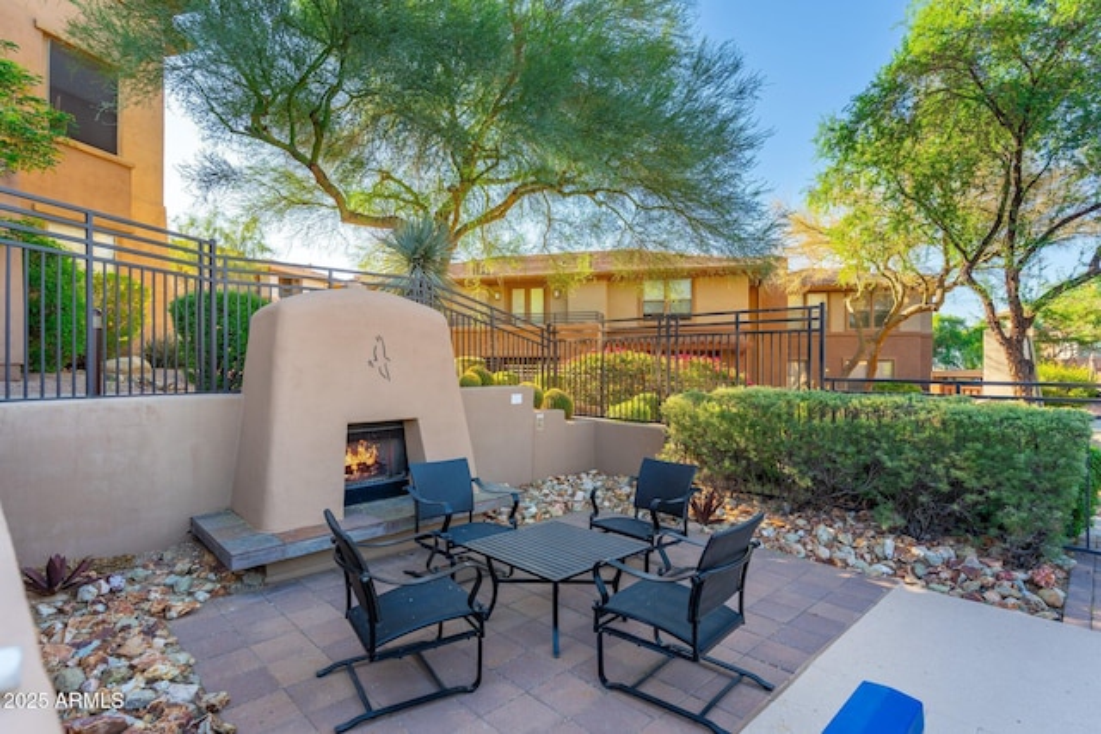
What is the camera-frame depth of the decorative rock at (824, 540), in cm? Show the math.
Opposite edges: (823, 524), (823, 559)
True size parallel to the image plane: about 35.1 cm
Apparent size = 559 - 524 = 35 px
Focal length: about 550 px
Depth = focal length * true size / apparent size = 550 * 35.1 / 35 = 551.6 cm
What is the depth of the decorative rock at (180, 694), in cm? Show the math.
Opposite edges: (165, 691), (198, 694)
True size parallel to the image plane: about 17.8 cm
Apparent size = sqrt((198 - 165)^2 + (694 - 691)^2) = 33 px
Depth = focal length * true size / apparent size = 550 * 17.8 / 33 = 296.7 cm
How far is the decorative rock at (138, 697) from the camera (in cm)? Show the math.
Opposite edges: (124, 701), (156, 697)
True size parallel to the image plane: about 16.8 cm
Apparent size = sqrt((156 - 124)^2 + (701 - 697)^2) = 32 px
Depth = focal length * true size / apparent size = 550 * 16.8 / 32 = 288.8 cm
